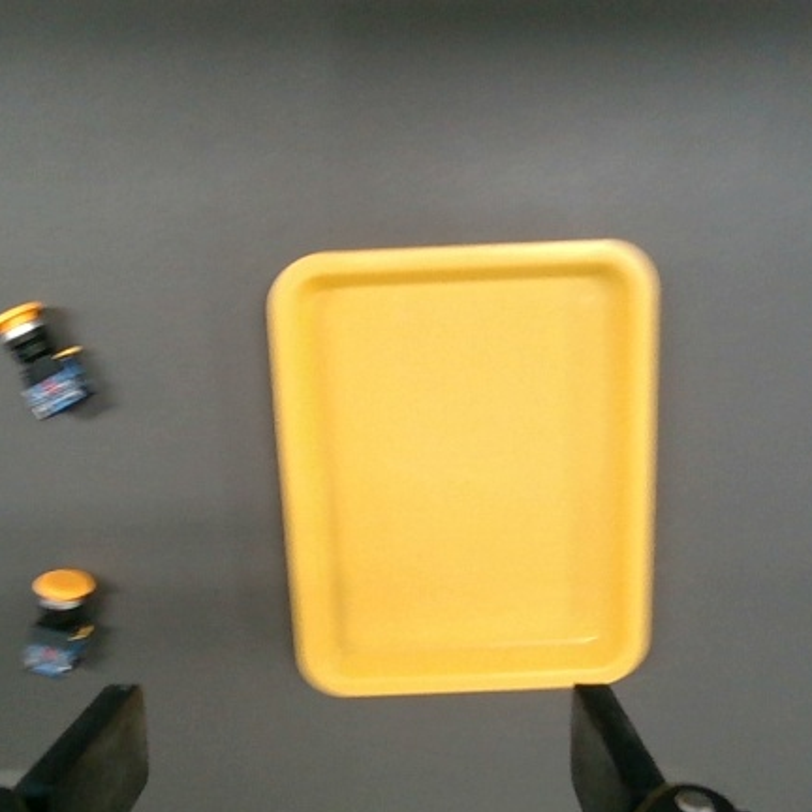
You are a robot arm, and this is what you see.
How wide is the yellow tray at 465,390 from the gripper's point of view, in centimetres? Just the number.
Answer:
27.0
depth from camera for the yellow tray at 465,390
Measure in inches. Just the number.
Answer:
21.4
